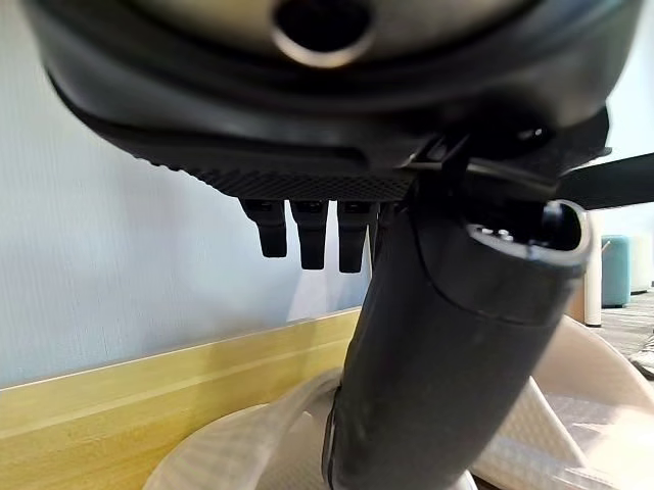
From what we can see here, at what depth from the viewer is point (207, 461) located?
0.351 feet

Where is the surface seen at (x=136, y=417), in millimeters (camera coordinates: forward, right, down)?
(182, -121, 94)

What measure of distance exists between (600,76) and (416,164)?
1.26 inches

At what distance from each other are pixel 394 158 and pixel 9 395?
0.706 feet

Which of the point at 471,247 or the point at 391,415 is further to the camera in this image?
the point at 391,415

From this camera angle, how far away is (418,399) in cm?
7.5

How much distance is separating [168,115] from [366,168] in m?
0.038

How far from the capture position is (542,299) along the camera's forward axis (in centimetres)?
6.1

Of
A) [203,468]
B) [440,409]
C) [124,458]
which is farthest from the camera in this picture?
[124,458]

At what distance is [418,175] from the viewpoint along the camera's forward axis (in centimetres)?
6.5

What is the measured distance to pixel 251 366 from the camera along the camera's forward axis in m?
0.227

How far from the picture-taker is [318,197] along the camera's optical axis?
3.41 inches

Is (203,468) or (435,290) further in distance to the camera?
(203,468)

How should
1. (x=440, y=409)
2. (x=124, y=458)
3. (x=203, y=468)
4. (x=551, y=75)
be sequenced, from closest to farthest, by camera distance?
(x=551, y=75) < (x=440, y=409) < (x=203, y=468) < (x=124, y=458)

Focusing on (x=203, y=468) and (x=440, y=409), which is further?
(x=203, y=468)

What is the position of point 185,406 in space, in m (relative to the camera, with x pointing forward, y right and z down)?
(0.198, -0.100, 0.095)

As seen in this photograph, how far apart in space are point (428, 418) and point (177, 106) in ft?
0.282

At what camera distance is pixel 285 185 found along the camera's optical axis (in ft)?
0.264

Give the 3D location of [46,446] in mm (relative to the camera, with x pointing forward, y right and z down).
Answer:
(157, -153, 98)

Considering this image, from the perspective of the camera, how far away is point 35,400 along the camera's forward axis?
0.156 m

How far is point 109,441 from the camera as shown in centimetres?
17.3

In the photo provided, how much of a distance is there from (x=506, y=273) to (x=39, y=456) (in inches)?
9.12

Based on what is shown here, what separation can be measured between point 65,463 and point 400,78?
0.235m
